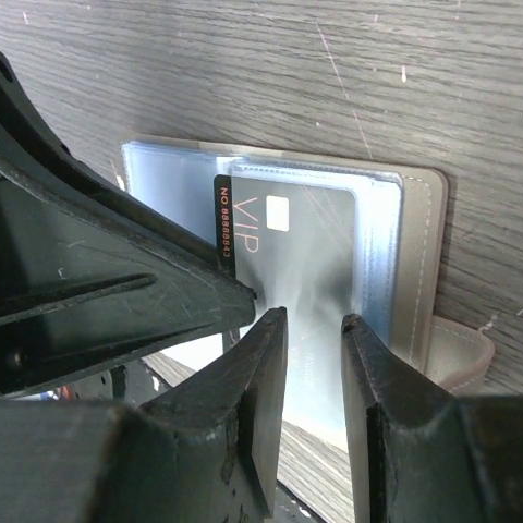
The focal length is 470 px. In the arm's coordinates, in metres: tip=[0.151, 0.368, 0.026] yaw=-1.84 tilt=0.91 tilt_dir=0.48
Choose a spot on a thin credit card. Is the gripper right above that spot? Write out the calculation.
Thin credit card: at (284, 222)
Spot straight below the gripper: (330, 316)
Offset right in the picture: about -0.018 m
Offset up in the picture: about 0.030 m
Picture right, in the arm's axes = (cos(yaw), sin(yaw)) = (cos(-1.84), sin(-1.84)) = (-0.266, -0.964)
Picture up, in the arm's axes = (-sin(yaw), cos(yaw)) = (0.964, -0.266)
Move = offset right * picture right + offset up * picture up = -0.018 * (-0.266, -0.964) + 0.030 * (0.964, -0.266) = (0.034, 0.009) m
Goal = tip + move = (0.151, 0.368) + (0.034, 0.009) = (0.185, 0.377) m
Distance to move = sqrt(0.034^2 + 0.009^2) = 0.035 m
Lined up (within 0.02 m)? 0.035 >= 0.02, so no
